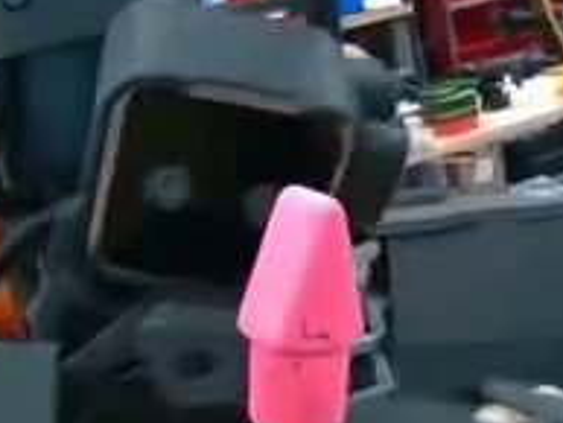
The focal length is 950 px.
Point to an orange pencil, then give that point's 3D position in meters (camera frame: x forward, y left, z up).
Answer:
(296, 374), at (0.096, -0.001, -0.017)

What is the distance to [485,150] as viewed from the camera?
8.289 ft

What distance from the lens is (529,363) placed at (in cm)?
215.9

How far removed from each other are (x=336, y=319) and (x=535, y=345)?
2152 millimetres

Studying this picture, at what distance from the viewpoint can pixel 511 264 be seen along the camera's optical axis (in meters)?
2.145

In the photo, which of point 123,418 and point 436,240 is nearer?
point 123,418

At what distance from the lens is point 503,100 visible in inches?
106.42

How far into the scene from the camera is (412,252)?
2.223m

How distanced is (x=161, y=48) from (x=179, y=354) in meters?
0.057

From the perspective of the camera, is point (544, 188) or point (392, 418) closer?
point (392, 418)

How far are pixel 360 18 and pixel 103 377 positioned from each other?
189.80 inches

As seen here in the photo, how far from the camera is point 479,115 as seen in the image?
2.612 meters

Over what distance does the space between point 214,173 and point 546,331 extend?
2071mm

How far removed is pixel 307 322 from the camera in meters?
0.096

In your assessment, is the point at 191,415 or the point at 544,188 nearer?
the point at 191,415

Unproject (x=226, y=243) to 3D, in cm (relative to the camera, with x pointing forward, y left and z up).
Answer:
(18.7, 1.1, -0.7)

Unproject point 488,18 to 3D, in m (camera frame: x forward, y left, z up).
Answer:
(4.775, -0.981, 0.914)

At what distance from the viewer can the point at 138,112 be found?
17.0 cm
